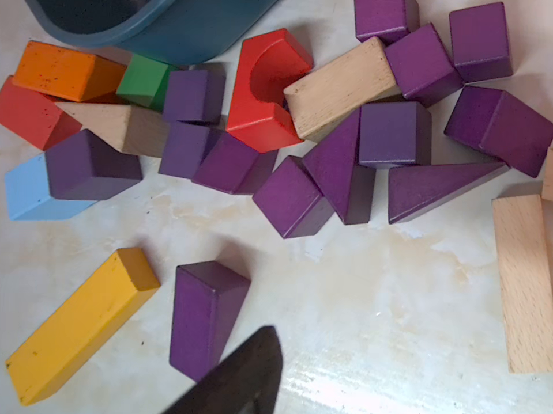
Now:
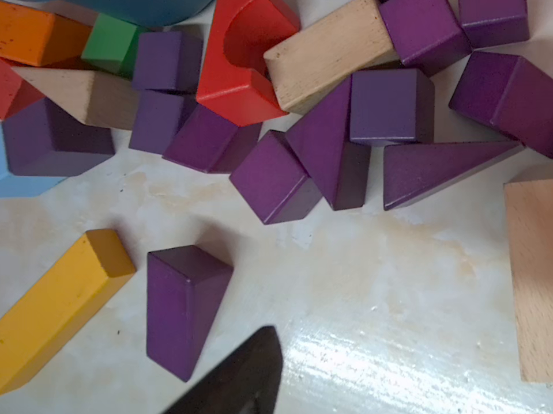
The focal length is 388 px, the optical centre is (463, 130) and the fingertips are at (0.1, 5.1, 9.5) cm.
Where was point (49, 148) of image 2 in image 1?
[88, 174]
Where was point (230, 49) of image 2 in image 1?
[254, 86]
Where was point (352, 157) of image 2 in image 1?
[359, 178]
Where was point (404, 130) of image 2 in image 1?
[406, 154]
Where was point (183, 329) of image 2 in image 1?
[206, 337]
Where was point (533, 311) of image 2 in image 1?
[518, 310]
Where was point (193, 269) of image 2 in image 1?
[218, 281]
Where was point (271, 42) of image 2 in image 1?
[289, 79]
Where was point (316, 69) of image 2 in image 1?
[330, 103]
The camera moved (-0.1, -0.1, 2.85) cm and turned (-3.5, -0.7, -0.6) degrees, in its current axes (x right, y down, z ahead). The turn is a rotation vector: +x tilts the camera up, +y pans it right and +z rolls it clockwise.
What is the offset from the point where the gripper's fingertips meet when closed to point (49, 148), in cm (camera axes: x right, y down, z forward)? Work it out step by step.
In image 1: (88, 174)
Lens distortion: small
Corrected for the turn = (88, 174) rotated by (3.5, 0.7, 0.6) degrees = (98, 146)
Shift in x = 98 − 49 = 49 px
Pixels from centre = 98 − 463 = -365 px
Depth = (focal length × move right − pixels from centre × move ahead) ÷ shift = (388 × (-0.1) − (-365) × 2.85) ÷ 49 = (-38.8 − (-1040.25)) ÷ 49 = 1001.45 ÷ 49 = 20.4 cm
Right of the camera = (x − centre x) × depth ÷ focal length = (49 − 463) × 20.4 ÷ 388 = -21.8 cm
Down from the camera = (y − centre y) × depth ÷ focal length = (148 − 130) × 20.4 ÷ 388 = 0.9 cm
From the fingertips = (right, down, depth) − fingertips = (-21.8, 0.9, 20.4) − (0.1, 5.1, 9.5) = (-21.9, -4.2, 10.9) cm
Is that point where the fingertips would close? no
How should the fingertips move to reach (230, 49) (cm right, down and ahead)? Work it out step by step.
In image 1: (254, 86)
Lens distortion: small
Corrected for the turn = (254, 86) rotated by (3.5, 0.7, 0.6) degrees = (259, 60)
Shift in x = 259 − 230 = 29 px
Pixels from centre = 259 − 463 = -204 px
Depth = (focal length × move right − pixels from centre × move ahead) ÷ shift = (388 × (-0.1) − (-204) × 2.85) ÷ 29 = (-38.8 − (-581.4)) ÷ 29 = 542.6 ÷ 29 = 18.7 cm
Right of the camera ≈ -11.3 cm
Down from the camera ≈ -3.6 cm
From the fingertips = (right, down, depth) − fingertips = (-11.3, -3.6, 18.7) − (0.1, 5.1, 9.5) = (-11.4, -8.7, 9.2) cm
Is that point where the fingertips would close? no
